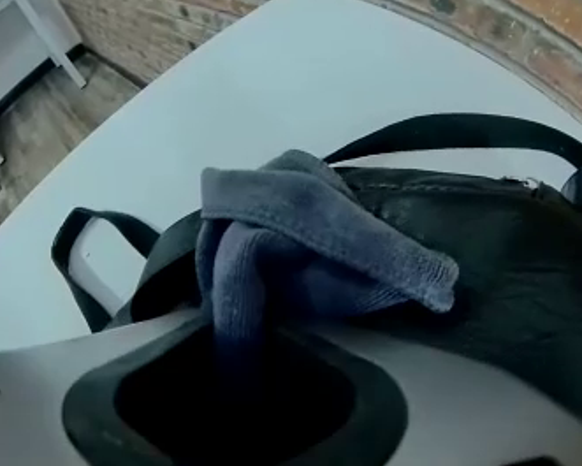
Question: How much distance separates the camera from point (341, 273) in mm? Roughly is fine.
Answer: 108

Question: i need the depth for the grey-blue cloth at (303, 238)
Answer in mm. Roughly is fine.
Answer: 105

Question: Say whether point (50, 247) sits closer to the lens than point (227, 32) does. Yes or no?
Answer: yes

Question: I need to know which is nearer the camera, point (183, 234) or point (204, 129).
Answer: point (183, 234)

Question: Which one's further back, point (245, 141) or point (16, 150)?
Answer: point (16, 150)

